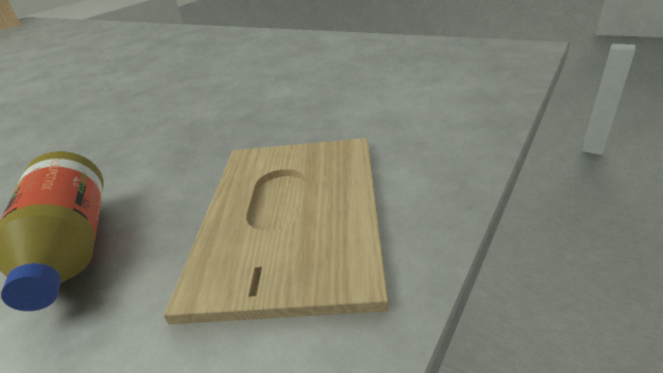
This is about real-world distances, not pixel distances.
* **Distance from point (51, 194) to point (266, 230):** 164 mm
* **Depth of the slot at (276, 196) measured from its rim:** 8 mm
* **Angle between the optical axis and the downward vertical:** 55°
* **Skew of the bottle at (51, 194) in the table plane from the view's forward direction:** 17°
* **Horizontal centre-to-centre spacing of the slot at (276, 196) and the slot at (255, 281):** 97 mm
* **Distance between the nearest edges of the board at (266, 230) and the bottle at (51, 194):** 73 mm
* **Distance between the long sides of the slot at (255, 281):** 6 mm
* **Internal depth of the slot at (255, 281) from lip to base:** 9 mm
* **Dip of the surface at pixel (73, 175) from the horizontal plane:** 45°
